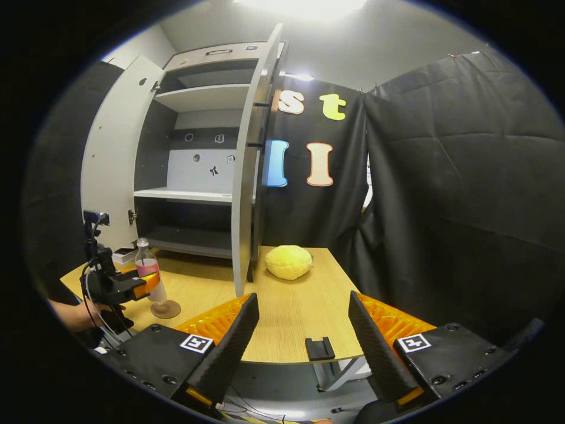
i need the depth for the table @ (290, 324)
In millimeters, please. Somewhere near 457 millimeters.
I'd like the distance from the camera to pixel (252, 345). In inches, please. That's 14.1 inches.
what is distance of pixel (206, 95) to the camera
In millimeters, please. Maybe 546 millimeters.
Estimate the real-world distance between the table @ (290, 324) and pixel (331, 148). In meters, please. They're about 1.025 meters apart.
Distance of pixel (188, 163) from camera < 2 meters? yes
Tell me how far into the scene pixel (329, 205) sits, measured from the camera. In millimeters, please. I'd estimate 1086 millimeters.
